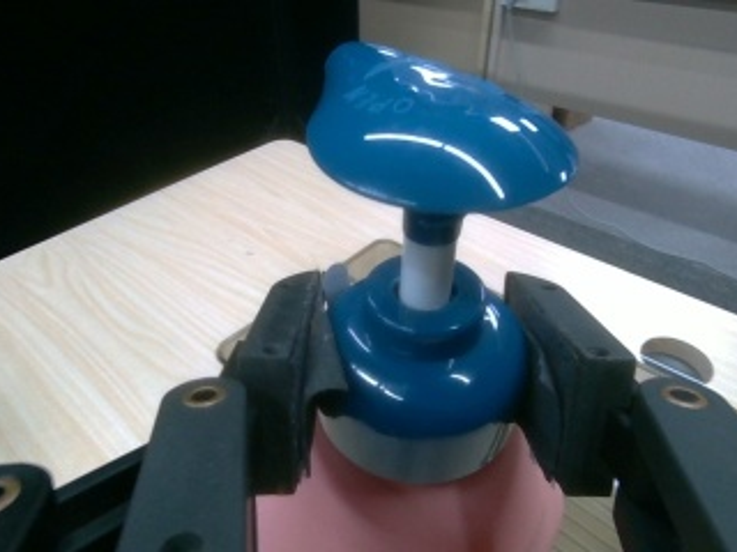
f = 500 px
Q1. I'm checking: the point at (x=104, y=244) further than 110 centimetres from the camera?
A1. No.

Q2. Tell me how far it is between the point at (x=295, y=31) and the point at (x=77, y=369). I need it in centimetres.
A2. It's about 128.2 centimetres.

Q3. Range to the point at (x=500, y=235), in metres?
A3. Roughly 0.511 metres from the viewpoint.

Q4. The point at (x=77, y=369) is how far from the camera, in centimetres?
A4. The camera is 38.6 centimetres from the point at (x=77, y=369).

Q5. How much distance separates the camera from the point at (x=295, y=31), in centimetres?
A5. Looks like 141.2 centimetres.

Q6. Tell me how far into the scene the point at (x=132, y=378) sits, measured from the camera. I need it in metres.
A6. 0.378 metres or so.

